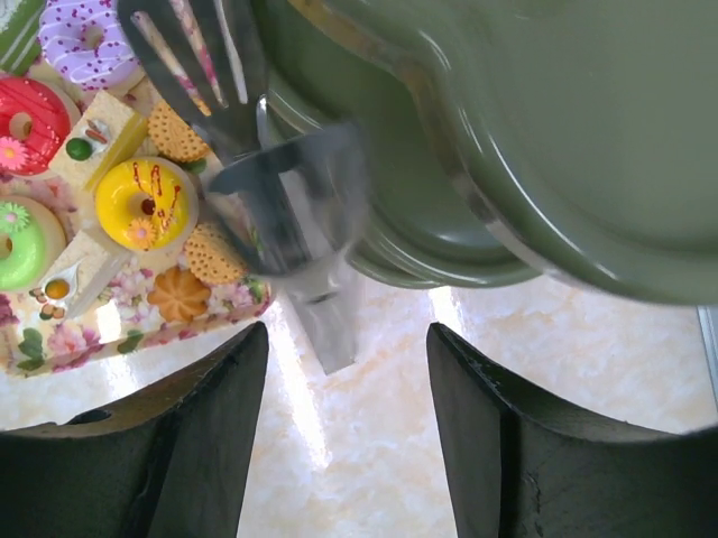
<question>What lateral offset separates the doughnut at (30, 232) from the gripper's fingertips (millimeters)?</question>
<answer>It's 219 millimeters to the left.</answer>
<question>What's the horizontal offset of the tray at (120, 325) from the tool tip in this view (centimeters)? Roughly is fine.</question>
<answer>Maybe 18 centimeters to the left.</answer>
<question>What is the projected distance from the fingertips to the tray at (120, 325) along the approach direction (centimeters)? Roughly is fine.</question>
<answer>10 centimeters ahead.</answer>
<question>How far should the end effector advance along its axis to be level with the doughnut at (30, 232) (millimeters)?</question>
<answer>Something like 131 millimeters.</answer>
